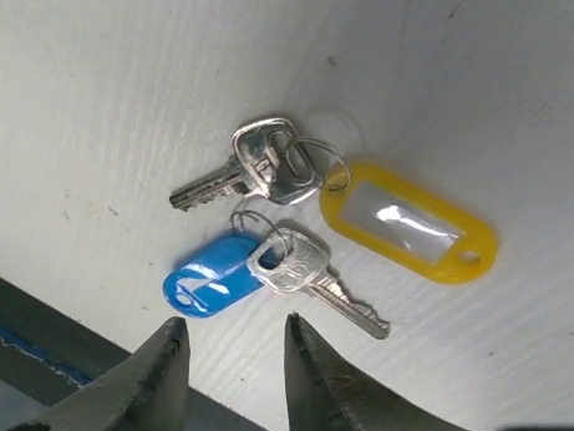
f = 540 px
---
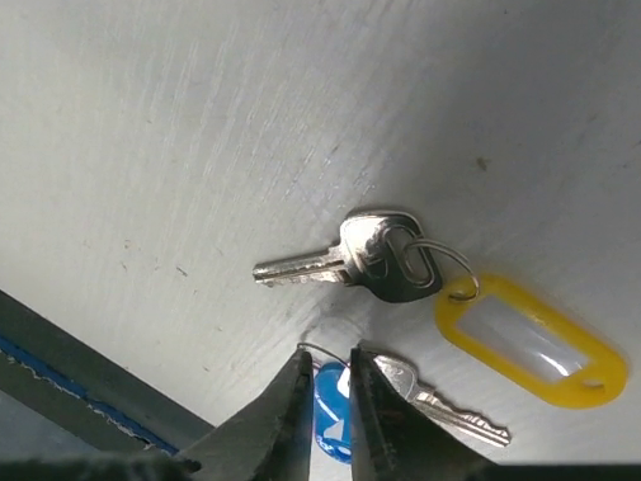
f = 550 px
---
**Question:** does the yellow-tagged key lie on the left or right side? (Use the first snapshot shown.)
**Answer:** Right.

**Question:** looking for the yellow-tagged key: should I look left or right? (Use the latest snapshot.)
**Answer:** Right.

